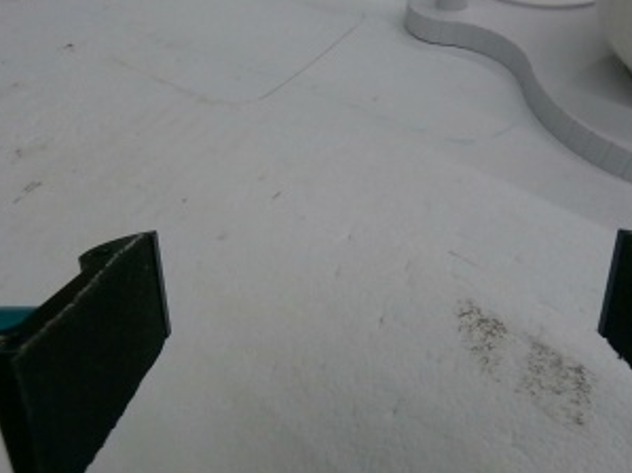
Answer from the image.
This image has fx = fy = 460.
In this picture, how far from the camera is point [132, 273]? About 85 millimetres.
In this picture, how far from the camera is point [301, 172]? About 227 millimetres.
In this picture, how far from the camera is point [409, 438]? About 144 millimetres.
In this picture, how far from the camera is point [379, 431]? About 147 millimetres.
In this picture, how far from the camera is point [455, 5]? About 287 millimetres.
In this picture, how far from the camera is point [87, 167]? About 243 millimetres.
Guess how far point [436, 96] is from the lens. About 256 millimetres.
